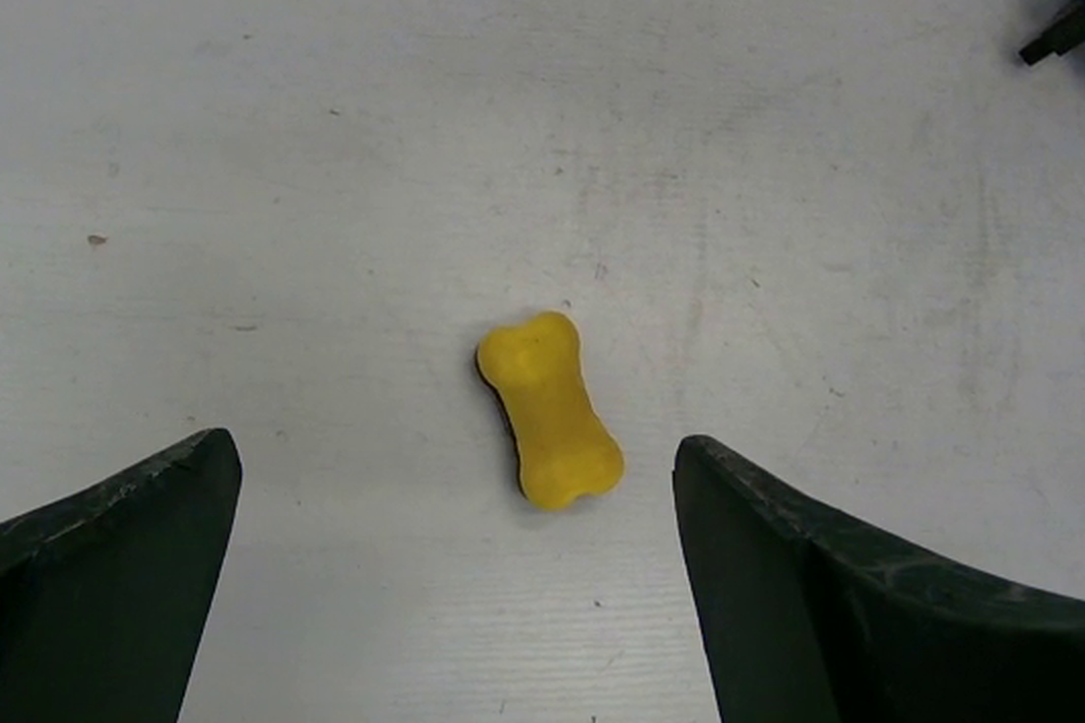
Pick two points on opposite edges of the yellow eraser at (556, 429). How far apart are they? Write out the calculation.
Physical span ≈ 7.1 cm
Opposite edges: (518, 323), (582, 499)
Apparent span = √((582 − 518)² + (499 − 323)²) = 187 px
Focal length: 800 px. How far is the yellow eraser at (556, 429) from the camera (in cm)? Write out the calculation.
Depth = focal length × physical span ÷ apparent span = 800 × 7.1 ÷ 187 = 30.4 cm
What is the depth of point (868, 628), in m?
0.075
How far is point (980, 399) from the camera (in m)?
0.339
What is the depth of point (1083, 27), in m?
0.328
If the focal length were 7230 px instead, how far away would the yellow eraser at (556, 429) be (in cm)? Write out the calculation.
Depth = focal length × physical span ÷ apparent span = 7230 × 7.1 ÷ 187 = 274.5 cm
